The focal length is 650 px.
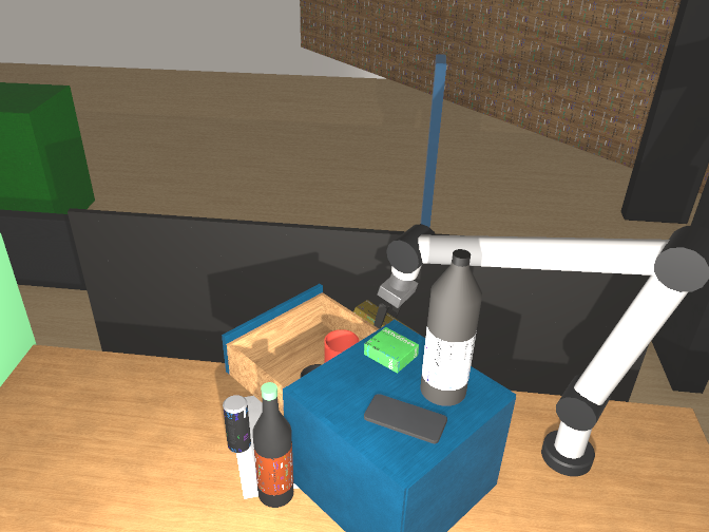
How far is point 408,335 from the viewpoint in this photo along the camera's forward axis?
4.618ft

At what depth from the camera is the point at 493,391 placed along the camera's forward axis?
127.4cm

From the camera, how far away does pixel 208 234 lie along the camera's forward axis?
189.4 centimetres

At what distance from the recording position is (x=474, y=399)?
1254 mm

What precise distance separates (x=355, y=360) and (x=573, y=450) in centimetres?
51.2

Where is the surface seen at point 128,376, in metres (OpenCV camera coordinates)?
(-0.579, 0.283, 1.644)

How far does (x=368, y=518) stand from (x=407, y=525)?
0.092 m

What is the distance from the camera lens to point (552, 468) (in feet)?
4.726

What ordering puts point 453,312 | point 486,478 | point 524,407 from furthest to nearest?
point 524,407 → point 486,478 → point 453,312

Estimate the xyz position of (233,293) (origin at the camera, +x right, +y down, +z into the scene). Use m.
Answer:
(-0.375, 0.088, 2.005)

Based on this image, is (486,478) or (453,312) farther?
(486,478)

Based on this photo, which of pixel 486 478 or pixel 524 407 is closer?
pixel 486 478

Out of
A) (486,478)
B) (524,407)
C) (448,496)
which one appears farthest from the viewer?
(524,407)

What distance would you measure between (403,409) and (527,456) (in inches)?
16.59

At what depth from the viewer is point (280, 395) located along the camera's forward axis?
1.320 meters

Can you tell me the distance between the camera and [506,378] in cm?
207.7

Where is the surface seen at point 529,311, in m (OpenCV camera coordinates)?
(0.507, 0.135, 1.929)

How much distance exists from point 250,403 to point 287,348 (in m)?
0.171

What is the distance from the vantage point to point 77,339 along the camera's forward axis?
2672 millimetres

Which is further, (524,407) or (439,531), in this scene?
(524,407)

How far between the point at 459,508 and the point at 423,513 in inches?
6.11

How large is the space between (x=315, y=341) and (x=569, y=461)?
0.618 meters

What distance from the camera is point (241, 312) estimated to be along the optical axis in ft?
6.704
